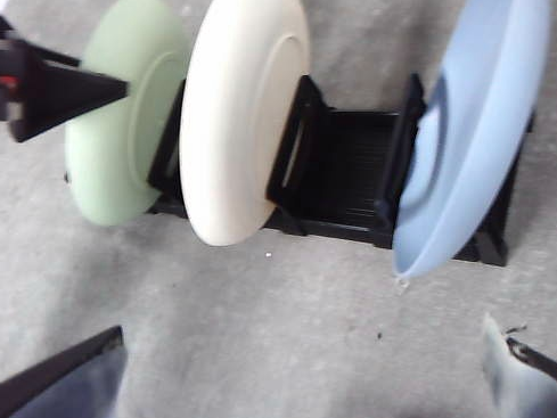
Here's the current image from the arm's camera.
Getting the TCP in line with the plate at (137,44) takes 13 centimeters left and 7 centimeters up.
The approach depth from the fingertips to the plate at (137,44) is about 30 centimeters.
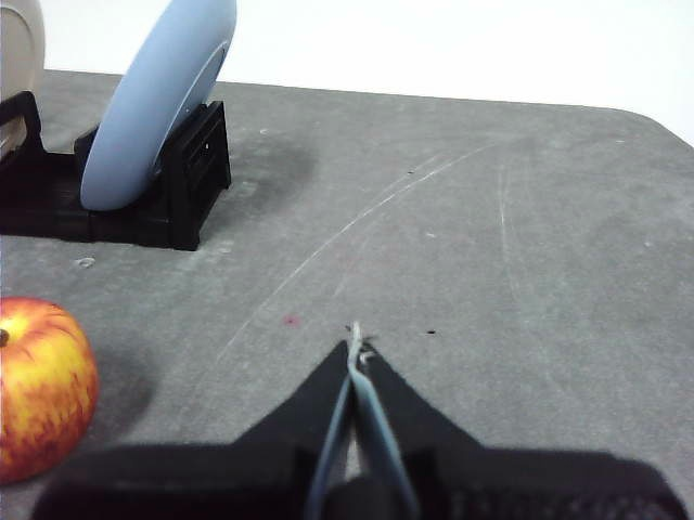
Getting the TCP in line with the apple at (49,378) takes 12 centimeters left and 4 centimeters down.
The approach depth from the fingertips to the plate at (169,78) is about 19 centimeters.
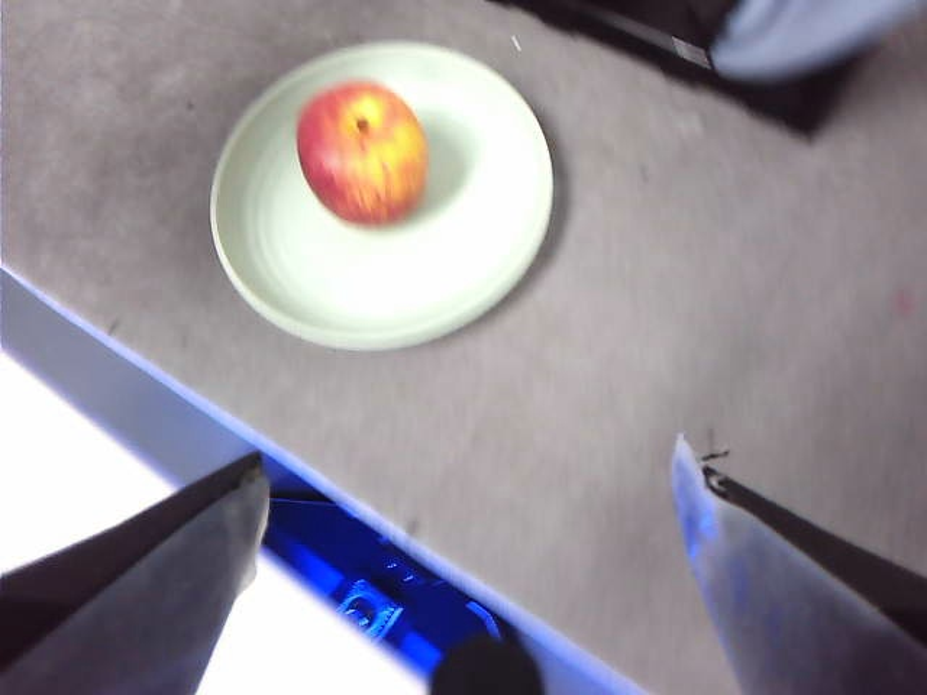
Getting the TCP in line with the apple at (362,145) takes 6 centimeters left and 5 centimeters up.
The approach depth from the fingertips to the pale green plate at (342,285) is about 26 centimeters.
